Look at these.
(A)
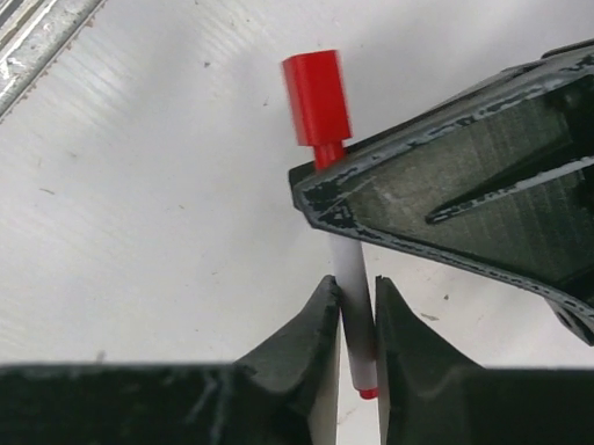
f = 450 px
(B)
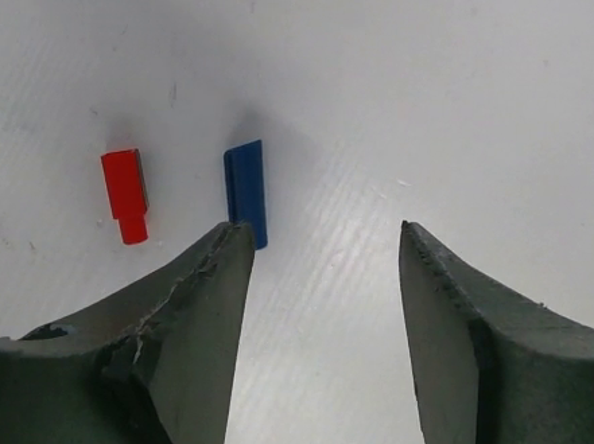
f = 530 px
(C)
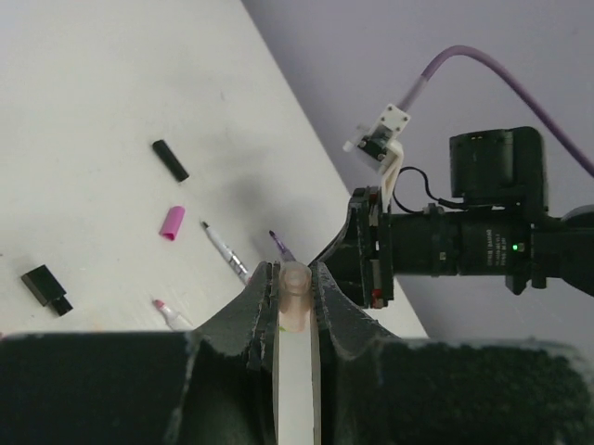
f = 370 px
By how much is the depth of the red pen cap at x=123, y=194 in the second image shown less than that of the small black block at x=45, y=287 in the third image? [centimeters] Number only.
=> 3.8
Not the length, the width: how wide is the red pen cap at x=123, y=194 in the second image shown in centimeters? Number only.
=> 1.2
